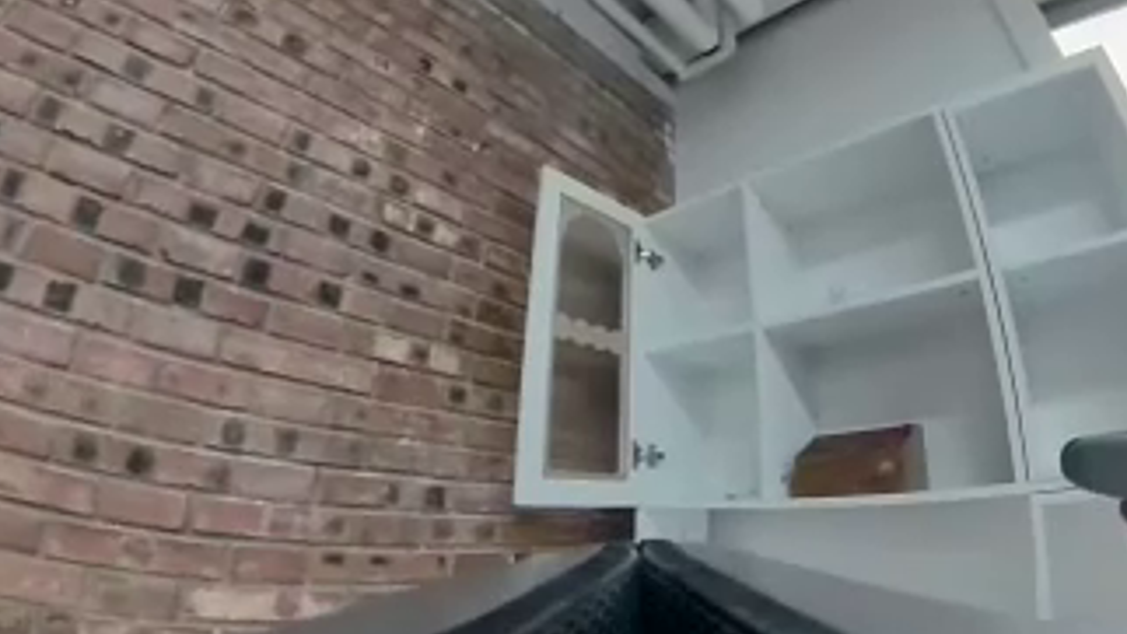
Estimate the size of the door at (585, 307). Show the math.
True size ≈ 64.3 cm
Endpoints: (572, 508), (594, 190)
Apparent size = √((594 - 572)² + (508 - 190)²) = 319 px
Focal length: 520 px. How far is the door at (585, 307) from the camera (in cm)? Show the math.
Depth = focal length · true size / apparent size = 520 · 64.3 / 319 = 104.8 cm
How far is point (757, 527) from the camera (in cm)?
108.9
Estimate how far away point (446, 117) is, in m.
1.015
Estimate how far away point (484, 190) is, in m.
1.056
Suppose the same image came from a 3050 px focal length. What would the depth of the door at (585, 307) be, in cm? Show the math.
Depth = focal length · true size / apparent size = 3050 · 64.3 / 319 = 614.8 cm
